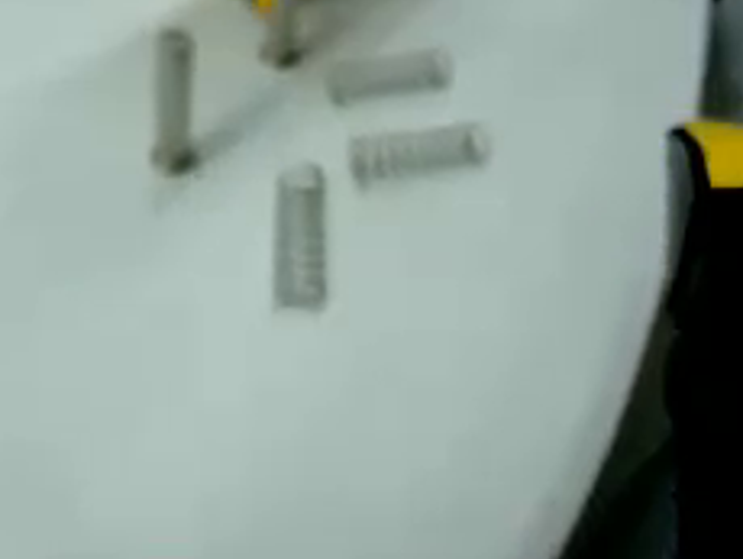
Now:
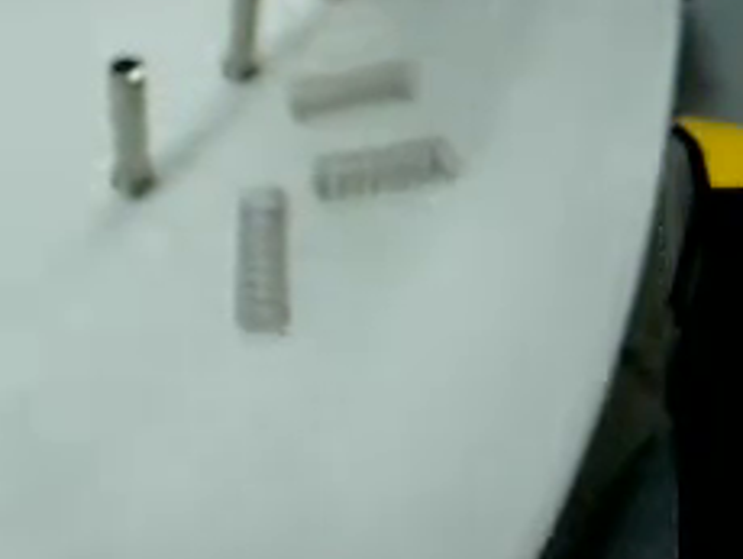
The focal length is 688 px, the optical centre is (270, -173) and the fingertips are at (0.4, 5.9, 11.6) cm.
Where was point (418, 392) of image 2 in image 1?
[450, 371]
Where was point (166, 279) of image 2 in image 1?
[203, 256]
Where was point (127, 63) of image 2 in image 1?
[173, 37]
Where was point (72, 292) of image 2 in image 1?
[108, 266]
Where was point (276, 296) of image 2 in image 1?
[314, 275]
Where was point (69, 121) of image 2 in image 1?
[104, 102]
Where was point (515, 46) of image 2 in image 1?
[547, 40]
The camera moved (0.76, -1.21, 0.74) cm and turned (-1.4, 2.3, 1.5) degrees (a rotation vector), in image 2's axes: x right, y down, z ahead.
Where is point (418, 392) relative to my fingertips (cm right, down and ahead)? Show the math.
Match in image 1: (450, 371)
Lens distortion: too large to triangulate
Estimated depth ≈ 14.8 cm
Right of the camera ≈ 4.4 cm
Down from the camera ≈ 16.7 cm
From the fingertips = (right, down, depth) - fingertips = (4.4, 16.7, 14.8) - (0.4, 5.9, 11.6) = (4.0, 10.8, 3.2) cm
Would closing now pinch that exact spot? no
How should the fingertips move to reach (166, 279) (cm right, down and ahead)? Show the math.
Match in image 1: (203, 256)
Lens distortion: too large to triangulate
Estimated depth ≈ 18.4 cm
Right of the camera ≈ -3.3 cm
Down from the camera ≈ 14.5 cm
From the fingertips = (right, down, depth) - fingertips = (-3.3, 14.5, 18.4) - (0.4, 5.9, 11.6) = (-3.7, 8.6, 6.8) cm
Would closing now pinch that exact spot? no
